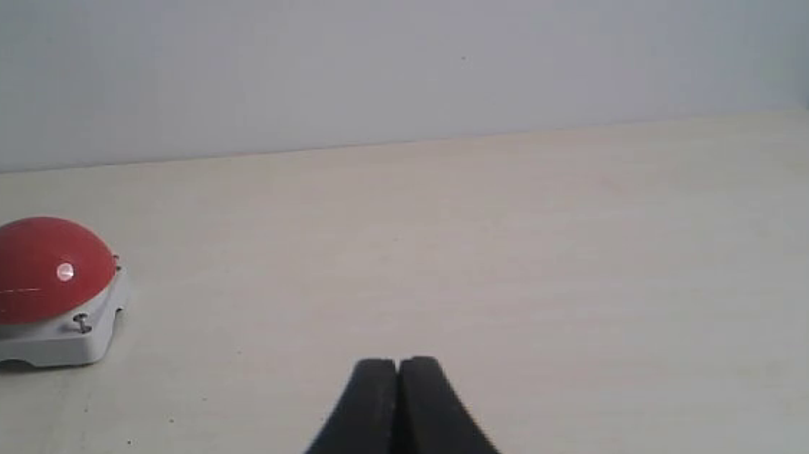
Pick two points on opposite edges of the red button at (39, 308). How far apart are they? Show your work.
Physical span ~ 9.2 cm
Edges: (34, 217), (43, 366)
Apparent span = sqrt((43 - 34)**2 + (366 - 217)**2) = 149 px
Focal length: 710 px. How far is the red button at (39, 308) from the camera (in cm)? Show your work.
Distance from the camera = focal length * physical span / apparent span = 710 * 9.2 / 149 = 43.8 cm
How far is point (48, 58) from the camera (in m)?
0.630
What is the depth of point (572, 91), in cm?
67.1
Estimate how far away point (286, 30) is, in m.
0.627
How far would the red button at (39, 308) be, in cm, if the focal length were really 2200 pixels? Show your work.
Distance from the camera = focal length * physical span / apparent span = 2200 * 9.2 / 149 = 135.8 cm
